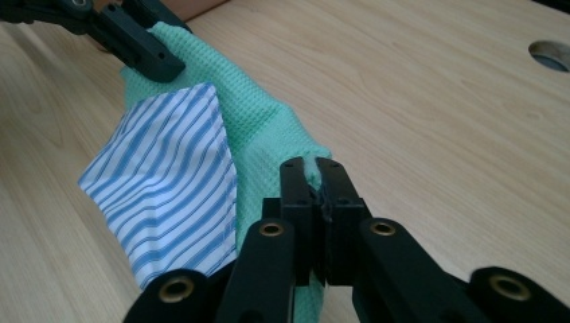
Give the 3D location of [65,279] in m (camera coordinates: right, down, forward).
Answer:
(-0.130, 0.070, 0.171)

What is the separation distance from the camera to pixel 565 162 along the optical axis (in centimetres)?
21.8

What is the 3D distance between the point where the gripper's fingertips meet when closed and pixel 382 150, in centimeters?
13.0

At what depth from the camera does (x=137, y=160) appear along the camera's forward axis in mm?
156

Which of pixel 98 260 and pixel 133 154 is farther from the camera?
pixel 98 260

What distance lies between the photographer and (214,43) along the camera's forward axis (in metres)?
0.295

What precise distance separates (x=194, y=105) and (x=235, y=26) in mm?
205

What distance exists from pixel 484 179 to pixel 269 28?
0.797 ft

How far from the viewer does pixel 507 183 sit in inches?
8.17

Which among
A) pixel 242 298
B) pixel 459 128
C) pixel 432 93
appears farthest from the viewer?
pixel 432 93

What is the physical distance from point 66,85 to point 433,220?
0.322 meters

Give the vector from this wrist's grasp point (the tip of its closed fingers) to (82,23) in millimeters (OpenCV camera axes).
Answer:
(-98, -67, 16)

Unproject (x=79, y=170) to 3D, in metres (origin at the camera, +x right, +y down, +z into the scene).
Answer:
(-0.150, 0.007, 0.213)

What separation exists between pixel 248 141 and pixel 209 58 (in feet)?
0.158

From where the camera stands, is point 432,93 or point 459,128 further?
point 432,93

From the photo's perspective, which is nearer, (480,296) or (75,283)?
(480,296)

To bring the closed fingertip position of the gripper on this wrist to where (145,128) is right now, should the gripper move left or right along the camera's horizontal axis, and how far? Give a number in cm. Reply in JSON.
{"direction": "left", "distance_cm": 8.2}

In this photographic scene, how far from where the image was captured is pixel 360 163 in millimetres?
217

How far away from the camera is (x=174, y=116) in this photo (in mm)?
150

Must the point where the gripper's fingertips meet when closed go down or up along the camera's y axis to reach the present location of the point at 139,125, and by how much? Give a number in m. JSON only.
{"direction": "up", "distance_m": 0.025}

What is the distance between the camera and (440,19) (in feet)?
1.049

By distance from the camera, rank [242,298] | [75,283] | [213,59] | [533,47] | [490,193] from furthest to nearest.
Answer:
[533,47] > [490,193] > [75,283] > [213,59] > [242,298]

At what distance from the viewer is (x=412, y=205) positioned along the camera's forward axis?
19.8cm

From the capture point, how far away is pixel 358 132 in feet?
0.763

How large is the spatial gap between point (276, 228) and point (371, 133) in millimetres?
182

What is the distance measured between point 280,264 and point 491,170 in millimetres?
220

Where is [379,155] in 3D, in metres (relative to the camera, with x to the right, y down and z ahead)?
(0.072, -0.004, 0.221)
